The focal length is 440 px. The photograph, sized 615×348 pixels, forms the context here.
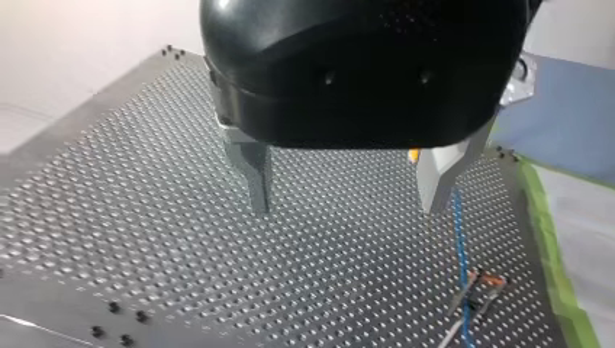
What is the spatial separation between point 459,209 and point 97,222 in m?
0.56

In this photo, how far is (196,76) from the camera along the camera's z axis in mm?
928

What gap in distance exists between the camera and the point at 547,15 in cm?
126.0

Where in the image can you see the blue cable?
(460, 239)

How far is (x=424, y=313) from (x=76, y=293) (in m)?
0.40

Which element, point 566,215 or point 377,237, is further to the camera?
point 566,215

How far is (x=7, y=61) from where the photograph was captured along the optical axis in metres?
1.52

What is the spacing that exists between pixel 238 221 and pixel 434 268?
0.28m

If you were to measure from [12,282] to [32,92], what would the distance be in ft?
4.52

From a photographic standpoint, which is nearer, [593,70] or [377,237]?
[377,237]

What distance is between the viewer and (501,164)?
3.043 ft

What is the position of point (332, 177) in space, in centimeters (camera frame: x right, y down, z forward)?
(3.5, -1.7, 75.0)

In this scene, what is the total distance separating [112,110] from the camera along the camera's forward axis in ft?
2.47

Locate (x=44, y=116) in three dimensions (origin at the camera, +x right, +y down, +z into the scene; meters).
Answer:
(-0.978, -0.259, 1.612)

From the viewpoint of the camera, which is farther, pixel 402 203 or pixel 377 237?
pixel 402 203

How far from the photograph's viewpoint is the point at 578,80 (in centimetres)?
123.7

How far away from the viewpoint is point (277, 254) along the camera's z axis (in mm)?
578

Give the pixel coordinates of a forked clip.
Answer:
(475, 286)

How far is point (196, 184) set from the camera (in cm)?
65.1

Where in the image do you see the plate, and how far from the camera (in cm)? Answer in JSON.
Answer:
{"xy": [144, 218], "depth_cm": 57.5}
